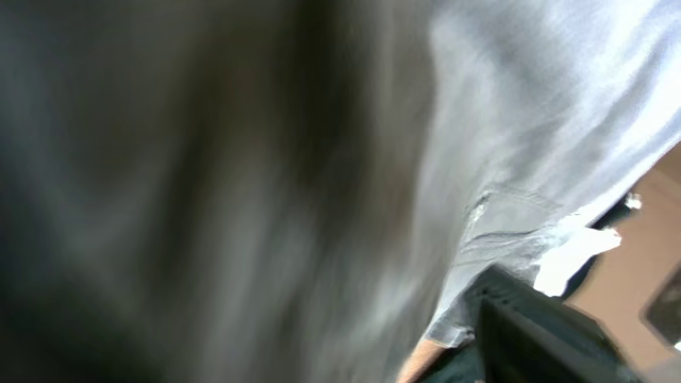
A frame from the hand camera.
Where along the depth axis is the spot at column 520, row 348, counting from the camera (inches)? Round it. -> 3
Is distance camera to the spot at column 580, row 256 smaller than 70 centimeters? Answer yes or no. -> Yes
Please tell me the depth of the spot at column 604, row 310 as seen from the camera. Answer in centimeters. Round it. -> 69
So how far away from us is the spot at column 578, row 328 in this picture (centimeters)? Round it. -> 16
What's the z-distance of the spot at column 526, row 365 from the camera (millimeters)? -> 68
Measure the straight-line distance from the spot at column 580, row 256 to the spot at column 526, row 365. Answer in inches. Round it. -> 16
